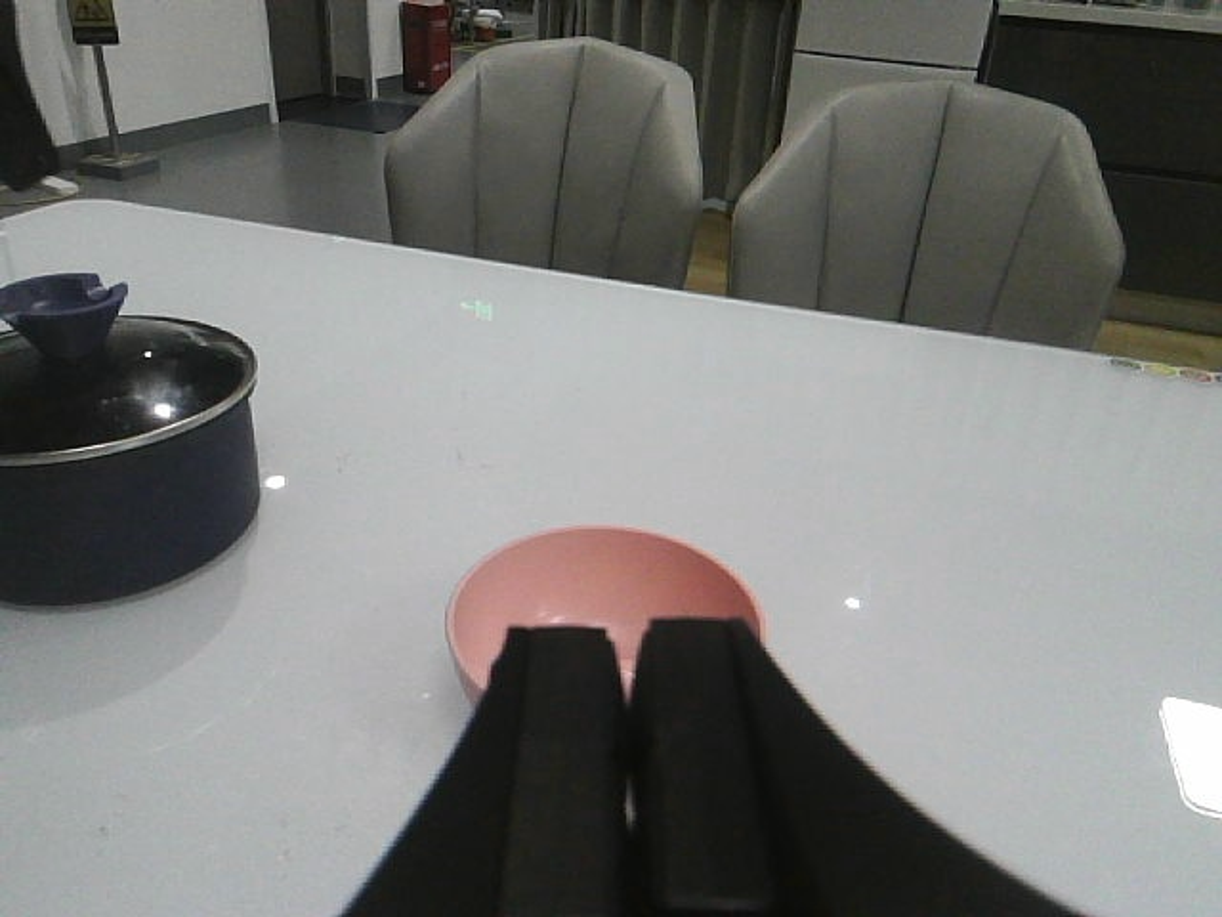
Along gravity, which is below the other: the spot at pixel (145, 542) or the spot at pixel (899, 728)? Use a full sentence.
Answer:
The one that's lower is the spot at pixel (899, 728).
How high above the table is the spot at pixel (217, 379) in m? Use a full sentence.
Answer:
The spot at pixel (217, 379) is 0.090 m above the table.
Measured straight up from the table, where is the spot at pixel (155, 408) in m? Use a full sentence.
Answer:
Measured up from the table, the spot at pixel (155, 408) is at 0.091 m.
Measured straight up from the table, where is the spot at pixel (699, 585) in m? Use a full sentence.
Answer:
The spot at pixel (699, 585) is 0.051 m above the table.
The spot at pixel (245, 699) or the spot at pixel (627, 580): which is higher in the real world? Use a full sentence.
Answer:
Of the spot at pixel (245, 699) and the spot at pixel (627, 580), the spot at pixel (627, 580) is higher.
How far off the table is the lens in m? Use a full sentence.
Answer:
The lens's height over the table is 0.314 m.
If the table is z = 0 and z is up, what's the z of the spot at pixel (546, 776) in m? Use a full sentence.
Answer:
The spot at pixel (546, 776) is 0.249 m above the table.
